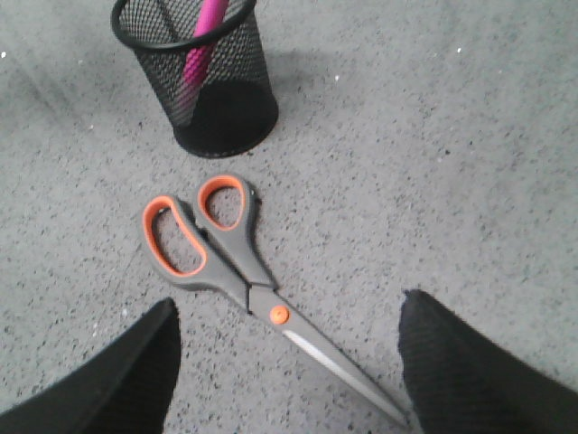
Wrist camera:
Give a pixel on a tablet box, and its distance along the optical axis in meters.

Not in the image.

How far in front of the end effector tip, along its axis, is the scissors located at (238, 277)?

0.128 meters.

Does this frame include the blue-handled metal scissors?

No.

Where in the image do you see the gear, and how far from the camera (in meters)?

Can't see any gear.

